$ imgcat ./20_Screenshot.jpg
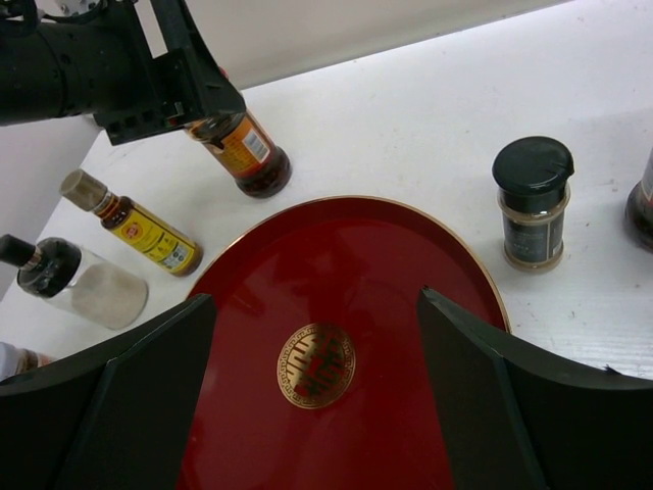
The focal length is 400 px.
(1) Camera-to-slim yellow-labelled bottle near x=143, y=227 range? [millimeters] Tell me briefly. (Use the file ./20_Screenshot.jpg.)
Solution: Around 384 mm.
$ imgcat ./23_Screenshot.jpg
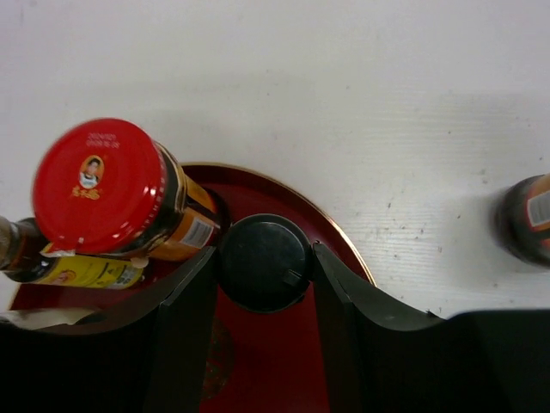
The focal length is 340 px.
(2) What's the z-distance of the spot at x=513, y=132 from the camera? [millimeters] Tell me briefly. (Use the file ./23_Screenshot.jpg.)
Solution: About 268 mm.
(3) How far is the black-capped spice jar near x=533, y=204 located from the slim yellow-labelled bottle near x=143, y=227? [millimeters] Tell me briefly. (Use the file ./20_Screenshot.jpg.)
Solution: roughly 333 mm
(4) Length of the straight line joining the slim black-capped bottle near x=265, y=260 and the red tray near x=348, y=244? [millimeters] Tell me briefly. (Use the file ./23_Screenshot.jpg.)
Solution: It's about 118 mm.
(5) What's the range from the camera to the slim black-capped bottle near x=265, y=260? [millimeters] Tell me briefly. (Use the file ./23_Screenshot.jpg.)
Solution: I'd estimate 139 mm.
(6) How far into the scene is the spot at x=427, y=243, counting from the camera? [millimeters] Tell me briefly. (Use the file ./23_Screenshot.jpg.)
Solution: I'd say 259 mm.
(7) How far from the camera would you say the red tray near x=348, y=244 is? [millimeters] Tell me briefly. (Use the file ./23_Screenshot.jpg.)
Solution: The red tray near x=348, y=244 sits about 242 mm away.
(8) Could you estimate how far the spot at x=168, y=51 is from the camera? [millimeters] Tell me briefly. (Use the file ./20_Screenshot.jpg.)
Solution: Maybe 280 mm.
